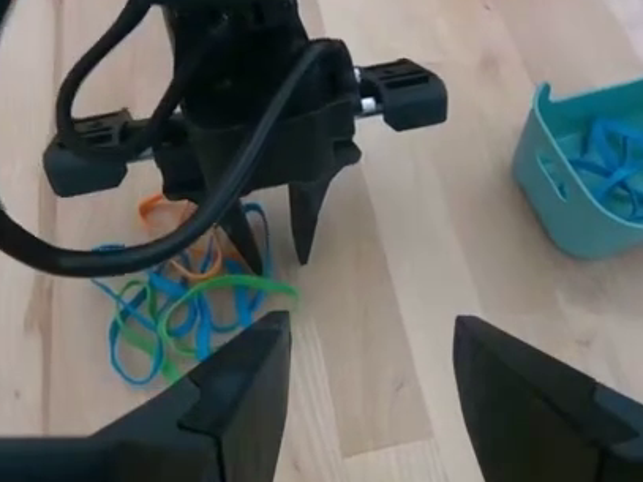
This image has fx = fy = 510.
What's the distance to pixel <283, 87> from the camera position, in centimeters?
Depth: 17.5 centimeters.

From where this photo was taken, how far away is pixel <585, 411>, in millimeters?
The camera is 64 millimeters from pixel <585, 411>.

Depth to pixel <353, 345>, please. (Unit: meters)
I'd estimate 0.275 meters.

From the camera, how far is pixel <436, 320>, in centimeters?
28.4 centimeters, roughly.

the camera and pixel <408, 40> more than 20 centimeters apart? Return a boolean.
True

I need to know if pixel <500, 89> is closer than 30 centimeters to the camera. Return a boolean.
False

